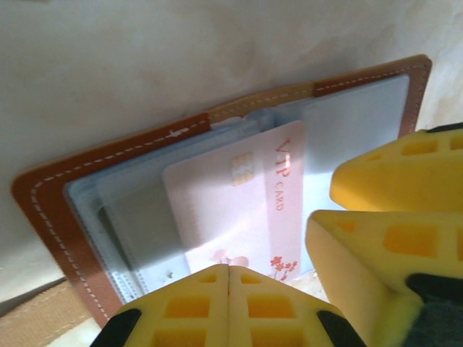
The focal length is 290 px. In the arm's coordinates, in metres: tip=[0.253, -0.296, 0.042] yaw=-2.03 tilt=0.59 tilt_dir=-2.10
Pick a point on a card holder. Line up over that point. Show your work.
Card holder: pixel (40, 191)
Going straight down, the gripper lands at: (203, 249)
Error right in the image ≈ -0.043 m
Error up in the image ≈ 0.037 m
Image right, in the arm's axes = (cos(yaw), sin(yaw)) = (cos(-2.03), sin(-2.03)) = (-0.443, -0.896)
Image up, in the arm's axes = (-sin(yaw), cos(yaw)) = (0.896, -0.443)
Move = error right × image right + error up × image up = -0.043 × (-0.443, -0.896) + 0.037 × (0.896, -0.443) = (0.052, 0.022) m
New position = tip + move = (0.253, -0.296) + (0.052, 0.022) = (0.305, -0.274) m
Length of the move = √(0.052² + 0.022²) = 0.056 m
Lined up already (within 0.02 m)? 0.056 ≥ 0.02, so no
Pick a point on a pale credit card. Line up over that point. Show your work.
Pale credit card: pixel (235, 194)
Going straight down, the gripper lands at: (203, 249)
Error right in the image ≈ 0.014 m
Error up in the image ≈ 0.020 m
Image right, in the arm's axes = (cos(yaw), sin(yaw)) = (cos(-2.03), sin(-2.03)) = (-0.443, -0.896)
Image up, in the arm's axes = (-sin(yaw), cos(yaw)) = (0.896, -0.443)
Move = error right × image right + error up × image up = 0.014 × (-0.443, -0.896) + 0.020 × (0.896, -0.443) = (0.012, -0.021) m
New position = tip + move = (0.253, -0.296) + (0.012, -0.021) = (0.265, -0.317) m
Length of the move = √(0.012² + (-0.021)²) = 0.024 m
Lined up already (within 0.02 m)? 0.024 ≥ 0.02, so no
